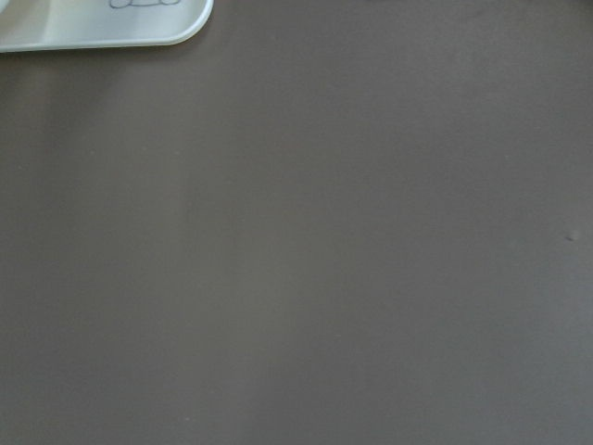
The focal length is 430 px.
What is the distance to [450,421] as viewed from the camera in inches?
10.15

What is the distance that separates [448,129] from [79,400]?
1.014ft

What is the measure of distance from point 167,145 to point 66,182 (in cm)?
8.3

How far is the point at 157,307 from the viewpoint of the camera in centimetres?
29.2

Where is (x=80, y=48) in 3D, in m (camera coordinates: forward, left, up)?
(0.327, 0.167, 0.132)

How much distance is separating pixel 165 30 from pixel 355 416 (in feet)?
0.978

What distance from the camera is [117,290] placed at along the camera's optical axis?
0.299 m

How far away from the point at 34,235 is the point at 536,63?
1.200ft

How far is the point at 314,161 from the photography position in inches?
11.36

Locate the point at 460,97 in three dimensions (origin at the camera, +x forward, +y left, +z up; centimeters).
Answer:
(27.7, -10.5, 8.0)

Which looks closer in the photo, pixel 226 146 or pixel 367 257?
pixel 367 257

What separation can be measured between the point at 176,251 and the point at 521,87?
249 mm

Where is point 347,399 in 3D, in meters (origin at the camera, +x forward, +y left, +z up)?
(0.267, -0.031, -0.111)

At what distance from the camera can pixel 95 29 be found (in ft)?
1.069

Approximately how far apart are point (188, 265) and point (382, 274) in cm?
13.0

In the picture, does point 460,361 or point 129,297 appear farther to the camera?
point 129,297

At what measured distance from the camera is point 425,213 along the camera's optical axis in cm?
27.4

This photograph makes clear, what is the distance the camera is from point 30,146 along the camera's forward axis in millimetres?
326

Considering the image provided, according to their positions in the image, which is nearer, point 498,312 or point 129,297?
point 498,312

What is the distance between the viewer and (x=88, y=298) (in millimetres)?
302

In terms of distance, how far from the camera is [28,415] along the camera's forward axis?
0.988ft
